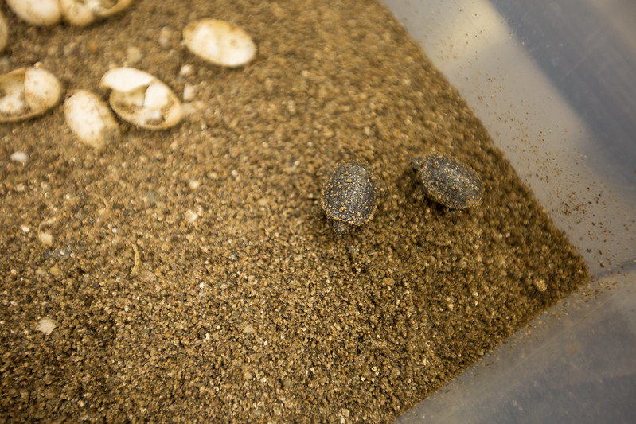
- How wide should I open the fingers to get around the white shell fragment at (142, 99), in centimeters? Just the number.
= 2.2
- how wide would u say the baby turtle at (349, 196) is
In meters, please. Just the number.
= 0.022
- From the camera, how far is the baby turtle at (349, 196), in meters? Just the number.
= 0.191
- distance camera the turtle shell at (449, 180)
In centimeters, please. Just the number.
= 19.7
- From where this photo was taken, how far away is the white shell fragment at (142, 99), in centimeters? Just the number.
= 21.2
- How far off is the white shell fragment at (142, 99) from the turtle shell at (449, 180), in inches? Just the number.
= 5.3
